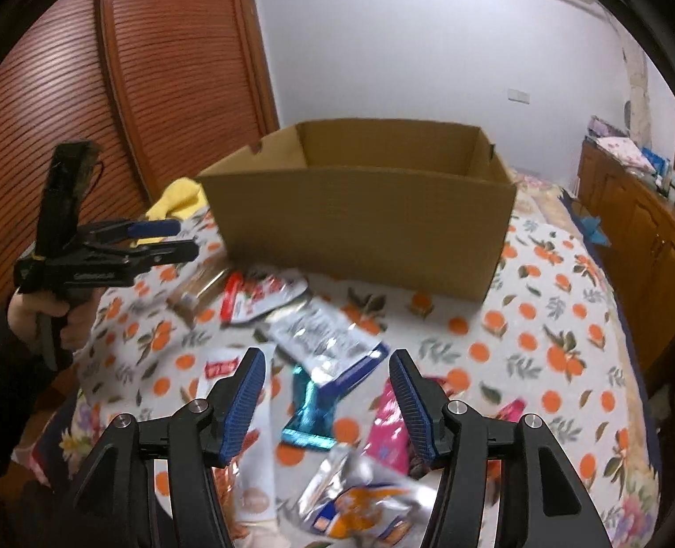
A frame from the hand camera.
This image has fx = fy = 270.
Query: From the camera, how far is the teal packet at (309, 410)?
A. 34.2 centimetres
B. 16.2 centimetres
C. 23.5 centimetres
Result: B
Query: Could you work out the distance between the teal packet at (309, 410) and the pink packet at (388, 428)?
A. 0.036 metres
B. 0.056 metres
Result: B
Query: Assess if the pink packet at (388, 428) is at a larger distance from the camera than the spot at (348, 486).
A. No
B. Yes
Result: B
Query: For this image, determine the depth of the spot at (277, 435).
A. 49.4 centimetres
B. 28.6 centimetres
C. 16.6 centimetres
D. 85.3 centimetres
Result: C
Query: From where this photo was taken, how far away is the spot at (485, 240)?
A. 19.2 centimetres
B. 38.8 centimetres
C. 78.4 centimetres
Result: A
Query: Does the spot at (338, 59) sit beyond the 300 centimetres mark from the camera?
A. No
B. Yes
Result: A
